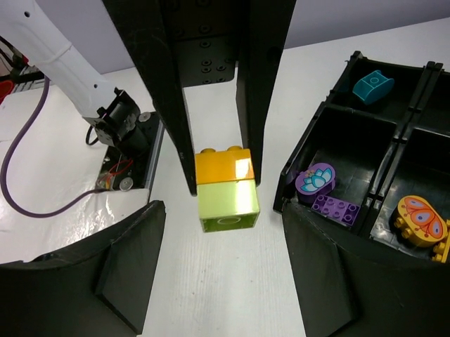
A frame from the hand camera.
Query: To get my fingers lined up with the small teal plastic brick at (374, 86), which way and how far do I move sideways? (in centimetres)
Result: right: 25.9 centimetres
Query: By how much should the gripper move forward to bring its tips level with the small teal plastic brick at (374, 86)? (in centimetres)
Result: 33.6 centimetres
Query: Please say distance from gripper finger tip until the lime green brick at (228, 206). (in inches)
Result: 0.3 inches
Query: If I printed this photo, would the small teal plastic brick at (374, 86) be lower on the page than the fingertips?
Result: no
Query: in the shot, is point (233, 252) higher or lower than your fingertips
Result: lower
